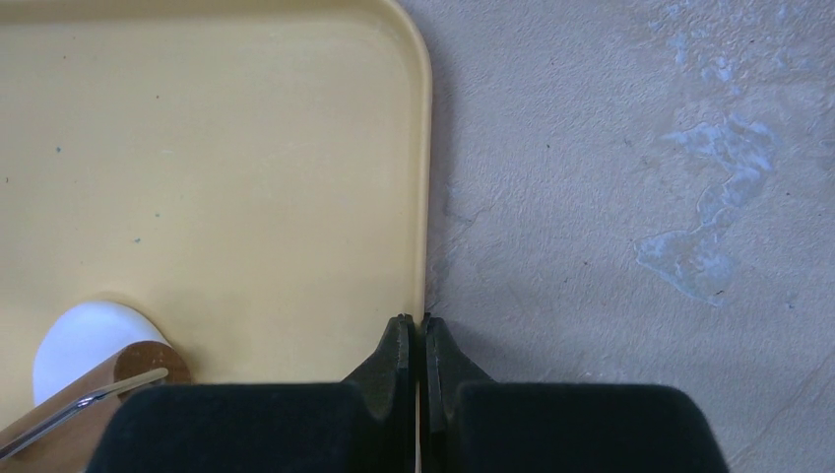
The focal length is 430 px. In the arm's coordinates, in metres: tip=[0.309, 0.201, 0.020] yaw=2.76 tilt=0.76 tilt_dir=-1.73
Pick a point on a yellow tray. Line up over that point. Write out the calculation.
Yellow tray: at (216, 127)
Going straight down, the gripper lands at: (423, 314)
Gap right in the picture ≈ -0.079 m
Gap up in the picture ≈ 0.068 m
Picture right, in the arm's axes = (cos(yaw), sin(yaw)) = (cos(2.76), sin(2.76)) = (-0.928, 0.372)
Picture up, in the arm's axes = (-sin(yaw), cos(yaw)) = (-0.372, -0.928)
Move = gap right · picture right + gap up · picture up = -0.079 · (-0.928, 0.372) + 0.068 · (-0.372, -0.928) = (0.048, -0.092) m
Target = tip + move = (0.309, 0.201) + (0.048, -0.092) = (0.357, 0.109) m
Distance to move = √(0.048² + (-0.092)²) = 0.104 m
Lined up before the move (within 0.02 m)? 0.104 ≥ 0.02, so no
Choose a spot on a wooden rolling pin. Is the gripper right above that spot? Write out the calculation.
Wooden rolling pin: at (59, 452)
Going straight down, the gripper lands at: (423, 314)
Gap right in the picture ≈ -0.110 m
Gap up in the picture ≈ -0.041 m
Picture right, in the arm's axes = (cos(yaw), sin(yaw)) = (cos(2.76), sin(2.76)) = (-0.928, 0.372)
Picture up, in the arm's axes = (-sin(yaw), cos(yaw)) = (-0.372, -0.928)
Move = gap right · picture right + gap up · picture up = -0.110 · (-0.928, 0.372) + (-0.041) · (-0.372, -0.928) = (0.117, -0.003) m
Target = tip + move = (0.309, 0.201) + (0.117, -0.003) = (0.426, 0.198) m
Distance to move = √(0.117² + (-0.003)²) = 0.117 m
Lined up (within 0.02 m)? 0.117 ≥ 0.02, so no
